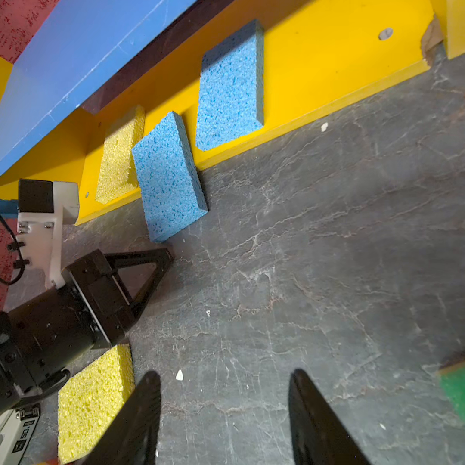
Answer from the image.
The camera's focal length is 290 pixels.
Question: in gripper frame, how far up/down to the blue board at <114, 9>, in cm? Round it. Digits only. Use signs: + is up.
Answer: 12

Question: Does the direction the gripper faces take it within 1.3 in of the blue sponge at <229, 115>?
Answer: No

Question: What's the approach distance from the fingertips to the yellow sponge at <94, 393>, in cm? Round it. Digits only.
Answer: 14

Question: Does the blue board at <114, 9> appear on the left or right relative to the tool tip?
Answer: left

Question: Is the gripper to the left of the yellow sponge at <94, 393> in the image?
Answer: No

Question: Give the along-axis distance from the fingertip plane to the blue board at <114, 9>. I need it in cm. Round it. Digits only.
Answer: 19

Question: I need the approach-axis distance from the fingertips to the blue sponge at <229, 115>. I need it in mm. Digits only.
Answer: 236

